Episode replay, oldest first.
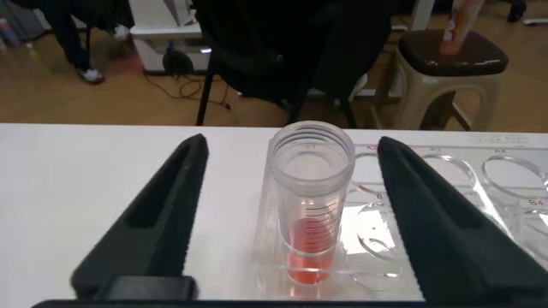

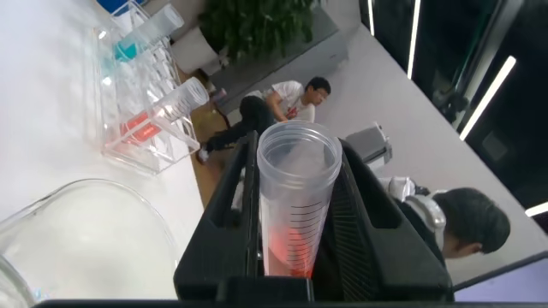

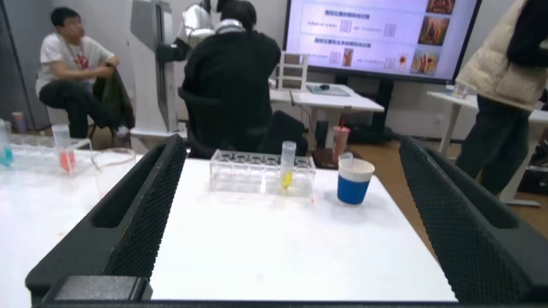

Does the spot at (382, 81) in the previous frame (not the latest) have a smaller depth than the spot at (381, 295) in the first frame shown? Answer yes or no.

No

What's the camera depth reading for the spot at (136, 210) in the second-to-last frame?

11.8 in

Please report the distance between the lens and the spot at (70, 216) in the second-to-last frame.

9.0 in

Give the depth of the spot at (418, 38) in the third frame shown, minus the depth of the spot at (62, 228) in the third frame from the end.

104.2 in

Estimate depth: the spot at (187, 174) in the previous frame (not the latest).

17.1 in

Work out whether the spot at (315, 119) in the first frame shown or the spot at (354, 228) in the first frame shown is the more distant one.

The spot at (315, 119) in the first frame shown

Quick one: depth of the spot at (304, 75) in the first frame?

32.1 in

